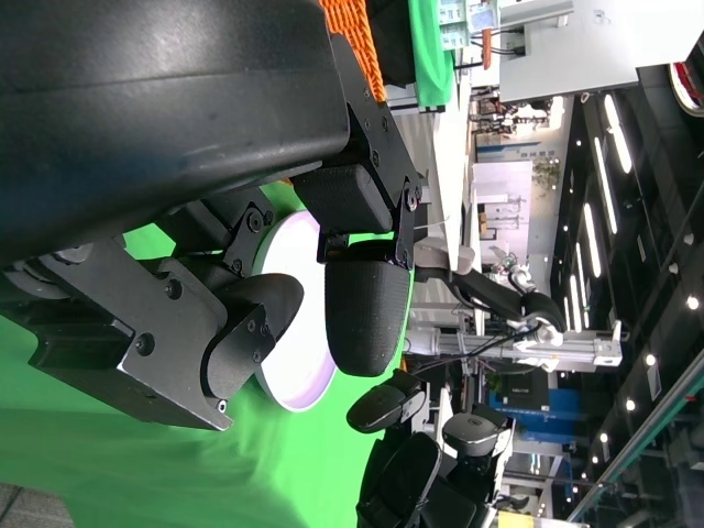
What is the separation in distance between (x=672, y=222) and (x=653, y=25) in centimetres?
335.7

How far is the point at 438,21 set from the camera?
87.0 centimetres

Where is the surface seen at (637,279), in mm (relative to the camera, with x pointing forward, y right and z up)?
(5312, 3469, -184)

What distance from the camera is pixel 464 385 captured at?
10.574 ft

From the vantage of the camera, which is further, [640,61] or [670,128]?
[670,128]

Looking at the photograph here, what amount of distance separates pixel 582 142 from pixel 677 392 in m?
2.908

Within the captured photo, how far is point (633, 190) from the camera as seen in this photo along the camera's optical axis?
4959mm

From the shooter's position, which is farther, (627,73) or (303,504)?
(627,73)

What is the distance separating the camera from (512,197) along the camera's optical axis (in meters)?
5.181

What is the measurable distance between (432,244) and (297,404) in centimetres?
155.2

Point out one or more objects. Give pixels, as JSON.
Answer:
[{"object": "plate", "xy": [292, 331]}]

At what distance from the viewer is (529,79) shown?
1197mm

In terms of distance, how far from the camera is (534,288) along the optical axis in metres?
2.220

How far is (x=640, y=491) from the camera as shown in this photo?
17.596 ft

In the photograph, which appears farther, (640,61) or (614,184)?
(614,184)

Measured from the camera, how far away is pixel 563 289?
5.769 metres

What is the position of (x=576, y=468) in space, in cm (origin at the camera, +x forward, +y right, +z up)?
(574.6, 294.0, -274.1)

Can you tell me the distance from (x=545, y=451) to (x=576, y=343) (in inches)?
157.05
